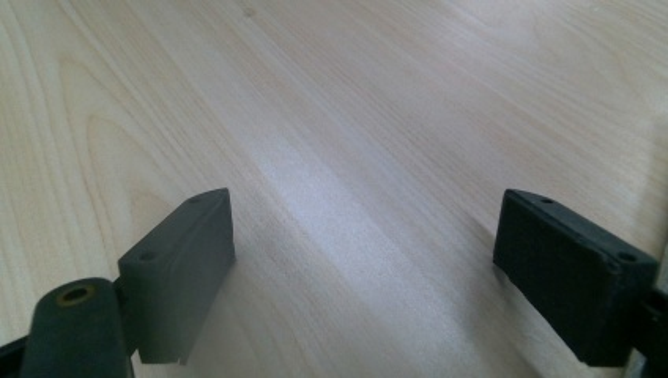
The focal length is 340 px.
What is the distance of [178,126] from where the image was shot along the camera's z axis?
125mm

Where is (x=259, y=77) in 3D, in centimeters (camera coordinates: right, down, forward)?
(-3.0, -4.4, 13.6)

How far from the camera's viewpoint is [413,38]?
147 millimetres

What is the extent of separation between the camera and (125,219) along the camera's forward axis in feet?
0.351

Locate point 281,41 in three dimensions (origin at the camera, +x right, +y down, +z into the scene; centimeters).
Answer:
(-2.2, -6.3, 14.7)

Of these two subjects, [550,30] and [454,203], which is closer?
[454,203]

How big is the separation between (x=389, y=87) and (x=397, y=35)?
31 millimetres

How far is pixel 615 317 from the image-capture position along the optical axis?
56 mm

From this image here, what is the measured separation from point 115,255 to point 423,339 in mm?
91

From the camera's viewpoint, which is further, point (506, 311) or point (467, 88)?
point (467, 88)

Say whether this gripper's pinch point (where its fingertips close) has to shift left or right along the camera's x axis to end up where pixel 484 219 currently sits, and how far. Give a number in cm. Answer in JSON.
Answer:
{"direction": "right", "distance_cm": 3.8}

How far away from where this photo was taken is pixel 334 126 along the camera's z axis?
4.90 inches

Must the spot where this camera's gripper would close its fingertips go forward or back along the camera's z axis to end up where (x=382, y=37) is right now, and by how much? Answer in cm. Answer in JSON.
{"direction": "forward", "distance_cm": 3.5}

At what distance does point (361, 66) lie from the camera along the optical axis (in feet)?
0.456

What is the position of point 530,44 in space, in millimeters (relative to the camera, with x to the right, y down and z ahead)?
(84, -61, 145)

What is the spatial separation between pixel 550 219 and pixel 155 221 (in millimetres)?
107

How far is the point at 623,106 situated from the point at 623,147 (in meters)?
0.021

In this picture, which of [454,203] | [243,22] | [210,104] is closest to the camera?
[454,203]

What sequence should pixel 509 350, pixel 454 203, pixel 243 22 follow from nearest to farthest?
pixel 509 350 < pixel 454 203 < pixel 243 22

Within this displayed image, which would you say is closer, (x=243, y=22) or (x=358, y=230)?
(x=358, y=230)

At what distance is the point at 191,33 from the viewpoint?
0.491 feet

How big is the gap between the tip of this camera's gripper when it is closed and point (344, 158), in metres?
0.019

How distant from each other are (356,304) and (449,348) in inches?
1.04

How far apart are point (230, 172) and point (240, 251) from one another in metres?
0.028

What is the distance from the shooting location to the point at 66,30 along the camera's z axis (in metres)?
0.152

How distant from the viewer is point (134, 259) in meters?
0.060

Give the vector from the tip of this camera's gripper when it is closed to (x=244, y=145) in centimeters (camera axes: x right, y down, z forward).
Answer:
(-4.0, -2.2, 0.8)
